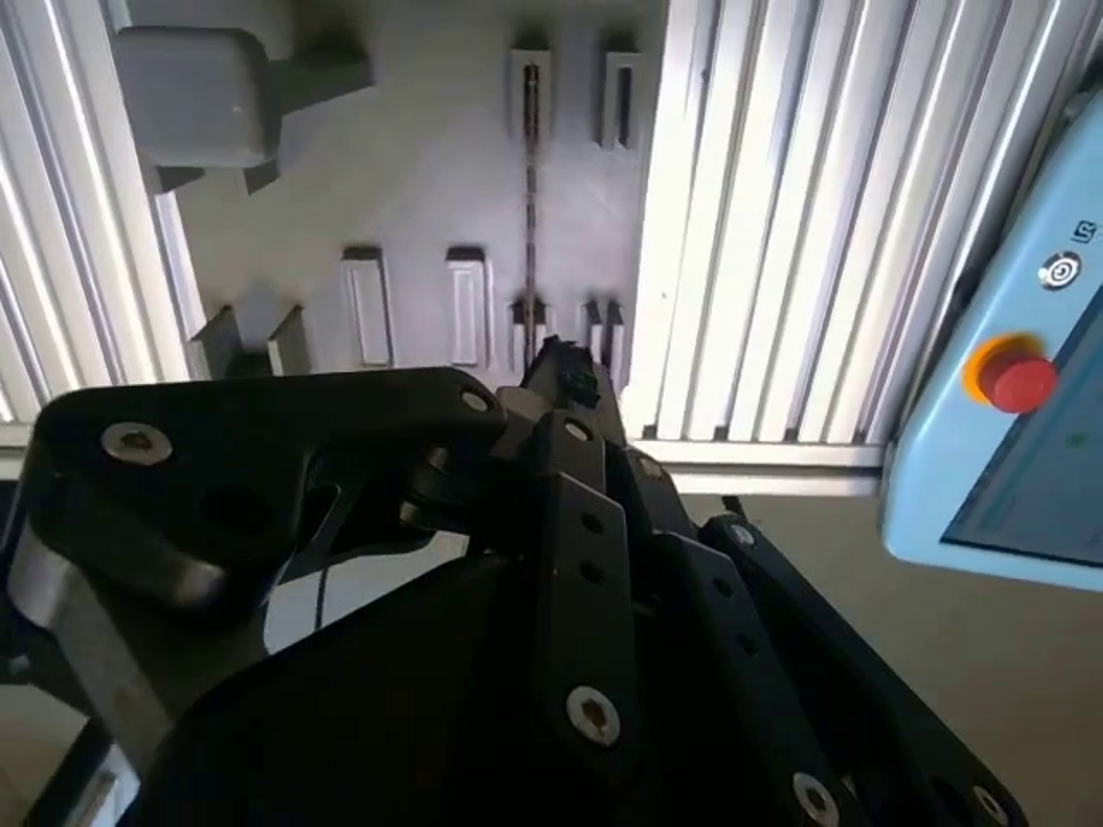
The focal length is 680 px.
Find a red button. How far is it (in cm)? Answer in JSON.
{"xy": [1017, 379], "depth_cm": 30.5}
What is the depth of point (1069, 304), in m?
0.307
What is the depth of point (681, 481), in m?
0.387
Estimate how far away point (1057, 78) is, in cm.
28.9
